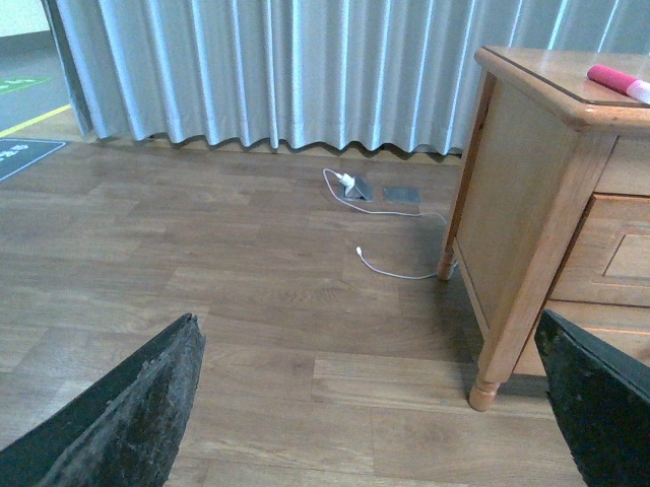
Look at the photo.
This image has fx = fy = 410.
**Question:** Give the depth of the spot at pixel x=129, y=139 relative to the camera. Report lengths in centimeters. Roughly is fine.
**Answer:** 174

**Question:** Check if the spot at pixel x=74, y=314 is closer to camera than the spot at pixel x=255, y=409. Yes or no?
**Answer:** No.

**Question:** Please report the distance between the lens and the spot at pixel x=168, y=215. Report lengths in centimeters. Roughly is fine.
**Answer:** 122

**Question:** Depth of the spot at pixel x=194, y=227 from the viewer? Report lengths in centimeters. Roughly is fine.
**Answer:** 117

**Question:** What's the range from the camera to the spot at pixel x=589, y=449? Report lengths in centimeters. Roughly is fine.
**Answer:** 8

**Question:** Quick check: how far is the spot at pixel x=74, y=314 from the spot at pixel x=129, y=139? Report lengths in centimeters. Roughly is fine.
**Answer:** 111

**Question:** Would the spot at pixel x=24, y=153 be more than 330 centimeters from the camera in this shot? Yes or no?
**Answer:** No.

